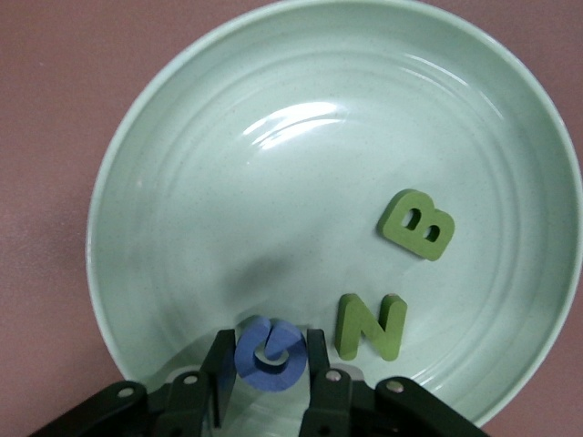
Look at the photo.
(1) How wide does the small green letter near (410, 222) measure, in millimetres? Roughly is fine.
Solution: Roughly 32 millimeters.
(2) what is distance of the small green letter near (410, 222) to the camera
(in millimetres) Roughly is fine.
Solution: Roughly 158 millimeters.
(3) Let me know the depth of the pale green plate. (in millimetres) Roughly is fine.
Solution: Roughly 150 millimeters.
